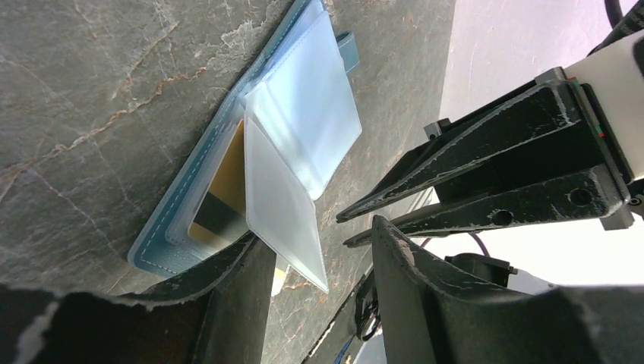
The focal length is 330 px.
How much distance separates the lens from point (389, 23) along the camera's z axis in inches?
11.25

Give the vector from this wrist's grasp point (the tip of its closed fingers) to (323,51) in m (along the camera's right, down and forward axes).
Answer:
(0.000, -0.086, 0.018)

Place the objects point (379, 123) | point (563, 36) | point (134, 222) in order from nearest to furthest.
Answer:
point (134, 222) → point (379, 123) → point (563, 36)

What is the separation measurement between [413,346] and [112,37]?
11.8 cm

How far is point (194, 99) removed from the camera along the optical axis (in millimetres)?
125

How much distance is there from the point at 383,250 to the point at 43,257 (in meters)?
0.101

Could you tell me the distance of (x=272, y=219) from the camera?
0.129 meters

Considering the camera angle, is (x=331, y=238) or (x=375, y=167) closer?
(x=331, y=238)

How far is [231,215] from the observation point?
136mm

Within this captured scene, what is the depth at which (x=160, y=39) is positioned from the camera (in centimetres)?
10.9

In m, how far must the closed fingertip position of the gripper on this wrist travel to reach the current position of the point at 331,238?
0.125

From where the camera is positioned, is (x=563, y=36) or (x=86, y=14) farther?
(x=563, y=36)

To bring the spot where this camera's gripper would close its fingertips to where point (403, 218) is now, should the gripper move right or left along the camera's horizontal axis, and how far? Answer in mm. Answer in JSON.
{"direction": "right", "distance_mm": 45}

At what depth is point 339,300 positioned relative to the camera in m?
0.321

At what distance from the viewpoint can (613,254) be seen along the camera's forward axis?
1.887 ft

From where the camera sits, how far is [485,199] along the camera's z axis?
0.540 feet

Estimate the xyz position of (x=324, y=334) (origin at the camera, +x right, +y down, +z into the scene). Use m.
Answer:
(-0.002, 0.140, 0.303)

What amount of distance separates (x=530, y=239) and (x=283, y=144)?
2.135ft

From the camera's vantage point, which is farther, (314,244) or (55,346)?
(314,244)

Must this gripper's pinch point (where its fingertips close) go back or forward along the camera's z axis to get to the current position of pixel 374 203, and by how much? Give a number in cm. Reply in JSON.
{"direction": "forward", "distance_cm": 2.7}

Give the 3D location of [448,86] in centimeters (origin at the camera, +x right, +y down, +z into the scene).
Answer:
(22.2, -17.7, 60.0)

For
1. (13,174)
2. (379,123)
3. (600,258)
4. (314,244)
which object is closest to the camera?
(13,174)

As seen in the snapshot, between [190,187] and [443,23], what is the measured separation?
0.485 metres

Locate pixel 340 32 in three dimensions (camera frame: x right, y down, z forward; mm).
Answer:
(9, -99, 215)

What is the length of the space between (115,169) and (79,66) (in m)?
0.032

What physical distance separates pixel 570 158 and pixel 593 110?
0.024 m

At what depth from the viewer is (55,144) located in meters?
0.089
